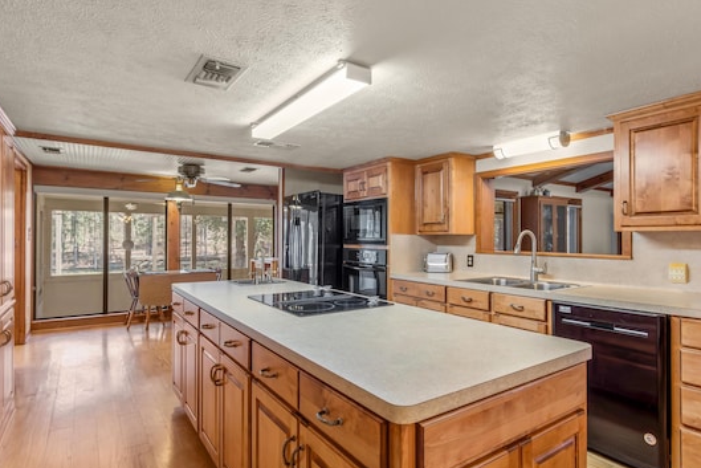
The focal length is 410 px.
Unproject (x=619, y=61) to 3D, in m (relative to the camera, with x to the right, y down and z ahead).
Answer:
(1.21, -0.77, 1.81)

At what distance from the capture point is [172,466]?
2.31 metres

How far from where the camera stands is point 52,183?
214 inches

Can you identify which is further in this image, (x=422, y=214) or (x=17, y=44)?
(x=422, y=214)

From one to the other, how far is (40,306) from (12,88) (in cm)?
509

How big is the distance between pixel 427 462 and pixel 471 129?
2.55 metres

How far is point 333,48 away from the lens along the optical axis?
5.68 feet

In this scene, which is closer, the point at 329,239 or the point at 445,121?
the point at 445,121

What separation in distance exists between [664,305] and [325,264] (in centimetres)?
315

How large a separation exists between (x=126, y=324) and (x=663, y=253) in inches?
247

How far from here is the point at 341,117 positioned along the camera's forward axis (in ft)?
9.07

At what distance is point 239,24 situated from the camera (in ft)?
5.11

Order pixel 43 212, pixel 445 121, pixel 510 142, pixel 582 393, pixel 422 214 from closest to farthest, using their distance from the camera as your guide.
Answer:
pixel 582 393 < pixel 445 121 < pixel 510 142 < pixel 422 214 < pixel 43 212

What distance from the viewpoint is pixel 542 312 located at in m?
2.65

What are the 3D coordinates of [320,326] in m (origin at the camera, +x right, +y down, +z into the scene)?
(-0.12, 0.37, 1.65)

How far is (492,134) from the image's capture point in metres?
3.16

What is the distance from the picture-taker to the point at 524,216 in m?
3.70

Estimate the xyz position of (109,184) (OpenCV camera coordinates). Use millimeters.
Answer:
(-3304, -676, 5802)

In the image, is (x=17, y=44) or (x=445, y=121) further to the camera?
(x=445, y=121)

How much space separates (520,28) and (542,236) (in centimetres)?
235

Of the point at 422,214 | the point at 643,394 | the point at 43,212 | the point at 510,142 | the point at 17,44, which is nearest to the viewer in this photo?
the point at 17,44

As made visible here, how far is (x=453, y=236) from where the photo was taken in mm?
4216

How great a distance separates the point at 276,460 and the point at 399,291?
2598 mm
